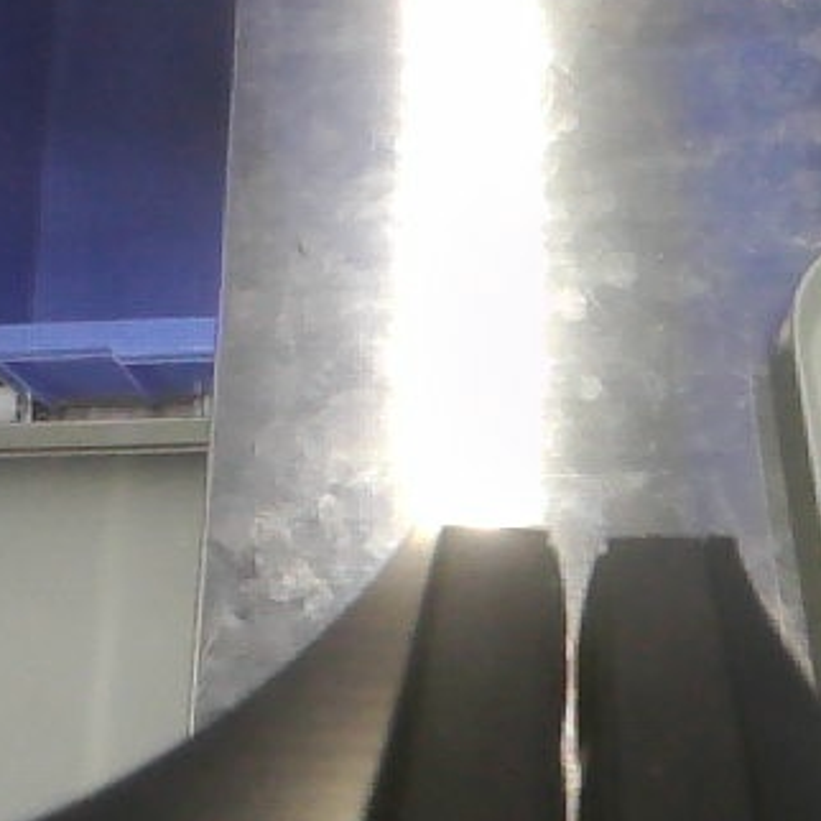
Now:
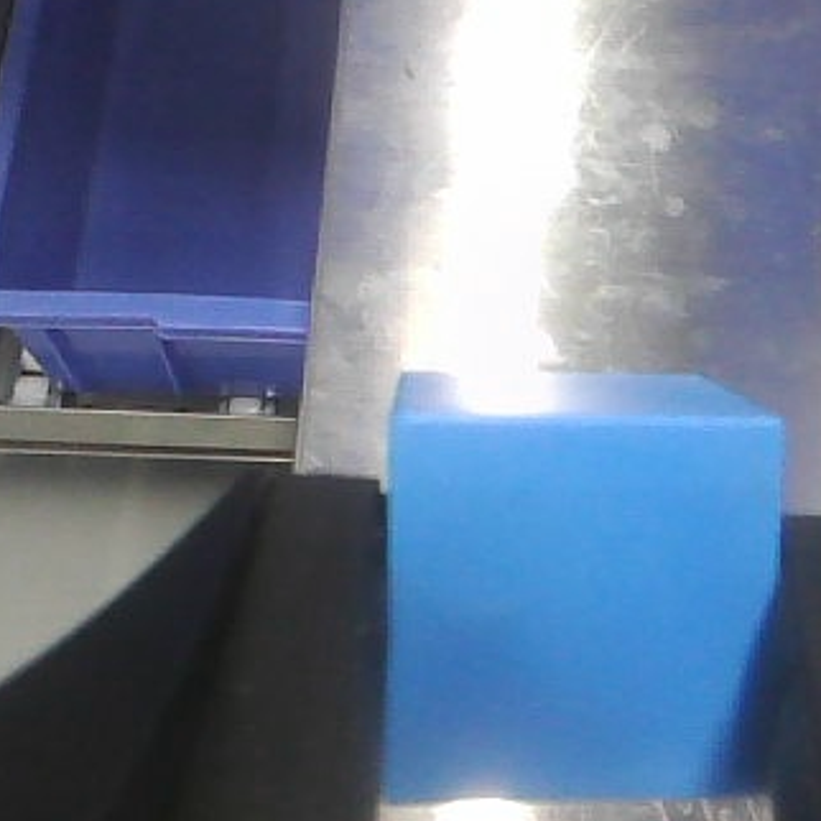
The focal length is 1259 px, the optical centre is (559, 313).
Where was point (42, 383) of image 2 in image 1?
[11, 395]
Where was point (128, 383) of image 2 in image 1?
[98, 392]
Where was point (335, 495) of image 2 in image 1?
on the gripper
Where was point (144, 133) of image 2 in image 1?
[93, 119]
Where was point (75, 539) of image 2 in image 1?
[68, 527]
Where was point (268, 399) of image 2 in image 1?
hidden
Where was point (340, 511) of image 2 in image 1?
on the gripper
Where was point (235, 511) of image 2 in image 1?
on the gripper
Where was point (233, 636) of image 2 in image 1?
on the gripper
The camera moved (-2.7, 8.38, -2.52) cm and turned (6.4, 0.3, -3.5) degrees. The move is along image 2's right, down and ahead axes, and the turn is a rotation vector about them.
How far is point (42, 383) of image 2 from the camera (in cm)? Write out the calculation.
Same point in image 1: (11, 395)
Lens distortion: small
With the camera's turn undone = (11, 395) rotated by (-6.4, -0.3, 3.5) degrees = (-12, 504)
Parallax in y = 504 − 383 = 121 px
Pixels from centre = 504 − 313 = 191 px
Depth = (focal length × move down − pixels from centre × move ahead) ÷ parallax = (1259 × 8.38 − 191 × (-2.52)) ÷ 121 = (10550.42 − (-481.32)) ÷ 121 = 11031.74 ÷ 121 = 91.2 cm
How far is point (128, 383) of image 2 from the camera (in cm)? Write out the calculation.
Same point in image 1: (98, 392)
Lens distortion: small
With the camera's turn undone = (98, 392) rotated by (-6.4, -0.3, 3.5) degrees = (77, 506)
Parallax in y = 506 − 383 = 123 px
Pixels from centre = 506 − 313 = 193 px
Depth = (focal length × move down − pixels from centre × move ahead) ÷ parallax = (1259 × 8.38 − 193 × (-2.52)) ÷ 123 = (10550.42 − (-486.36)) ÷ 123 = 11036.78 ÷ 123 = 89.7 cm
